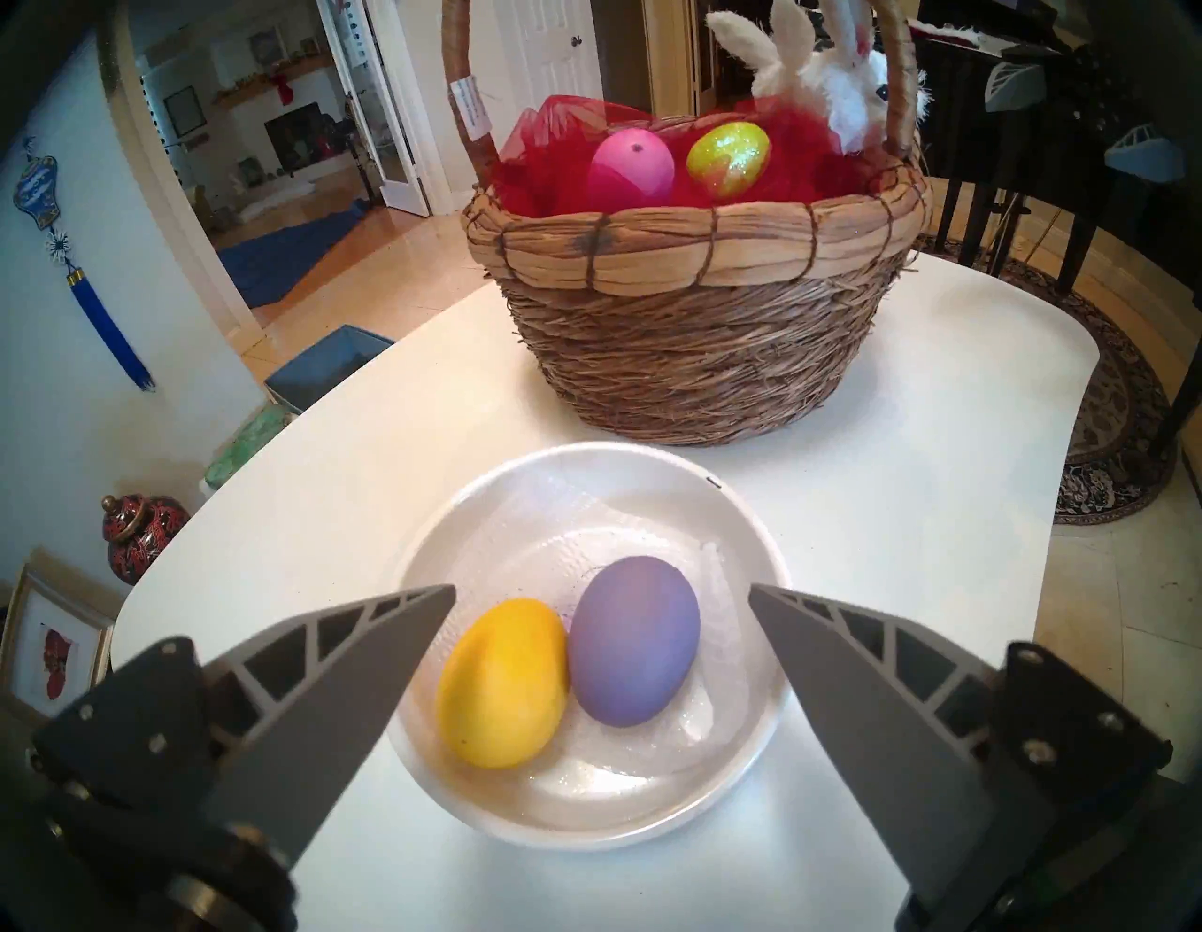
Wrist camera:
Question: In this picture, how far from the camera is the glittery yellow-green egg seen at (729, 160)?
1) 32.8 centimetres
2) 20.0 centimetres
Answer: 2

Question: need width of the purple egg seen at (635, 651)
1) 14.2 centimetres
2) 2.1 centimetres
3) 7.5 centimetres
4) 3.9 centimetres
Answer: 4

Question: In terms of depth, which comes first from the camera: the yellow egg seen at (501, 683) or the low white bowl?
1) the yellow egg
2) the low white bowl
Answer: 1

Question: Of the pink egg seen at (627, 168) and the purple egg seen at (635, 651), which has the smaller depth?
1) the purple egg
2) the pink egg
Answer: 1

